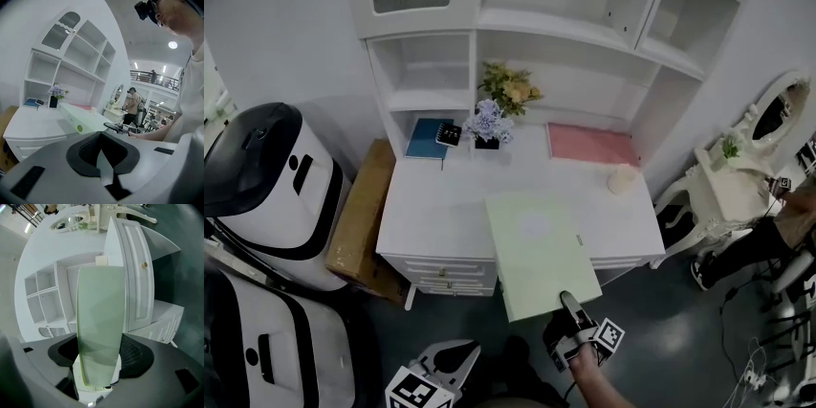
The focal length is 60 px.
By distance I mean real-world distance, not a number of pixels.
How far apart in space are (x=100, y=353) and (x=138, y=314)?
9.84 inches

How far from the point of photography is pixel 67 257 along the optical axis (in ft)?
1.495

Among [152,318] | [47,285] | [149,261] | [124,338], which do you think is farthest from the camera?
[47,285]

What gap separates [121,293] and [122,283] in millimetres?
14

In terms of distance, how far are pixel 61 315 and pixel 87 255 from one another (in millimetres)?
899

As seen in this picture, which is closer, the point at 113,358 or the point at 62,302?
the point at 113,358

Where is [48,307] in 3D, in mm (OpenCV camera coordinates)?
(-744, 19, 675)

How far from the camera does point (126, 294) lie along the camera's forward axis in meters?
0.228

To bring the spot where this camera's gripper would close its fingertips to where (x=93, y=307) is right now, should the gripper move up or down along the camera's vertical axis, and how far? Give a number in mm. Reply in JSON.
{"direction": "up", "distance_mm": 48}

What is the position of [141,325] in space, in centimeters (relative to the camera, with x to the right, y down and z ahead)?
(20.7, 10.3, 27.4)

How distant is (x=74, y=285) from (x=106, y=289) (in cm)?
83.0

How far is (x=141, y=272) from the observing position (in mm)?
207

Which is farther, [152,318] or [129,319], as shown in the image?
[152,318]

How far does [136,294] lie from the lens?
0.231m

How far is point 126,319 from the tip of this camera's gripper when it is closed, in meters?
0.189

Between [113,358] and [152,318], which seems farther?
[152,318]

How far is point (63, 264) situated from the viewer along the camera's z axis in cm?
55.3

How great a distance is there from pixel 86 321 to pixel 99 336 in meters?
0.025

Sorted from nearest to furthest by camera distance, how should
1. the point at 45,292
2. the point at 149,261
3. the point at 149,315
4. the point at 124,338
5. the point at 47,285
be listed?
the point at 124,338, the point at 149,261, the point at 149,315, the point at 45,292, the point at 47,285

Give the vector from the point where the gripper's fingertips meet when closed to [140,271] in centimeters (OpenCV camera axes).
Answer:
(17.2, -19.3, 9.7)

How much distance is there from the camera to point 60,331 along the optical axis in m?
0.640

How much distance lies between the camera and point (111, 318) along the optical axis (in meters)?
0.071

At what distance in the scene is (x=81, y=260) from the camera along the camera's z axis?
0.588 metres

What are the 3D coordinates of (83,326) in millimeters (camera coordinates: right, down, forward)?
(-23, 26, 70)

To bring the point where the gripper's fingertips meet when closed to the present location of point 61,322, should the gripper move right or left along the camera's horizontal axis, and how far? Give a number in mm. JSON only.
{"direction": "left", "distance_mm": 478}

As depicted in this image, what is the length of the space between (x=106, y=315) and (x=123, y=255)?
0.824 ft

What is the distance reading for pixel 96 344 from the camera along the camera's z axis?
7.3cm
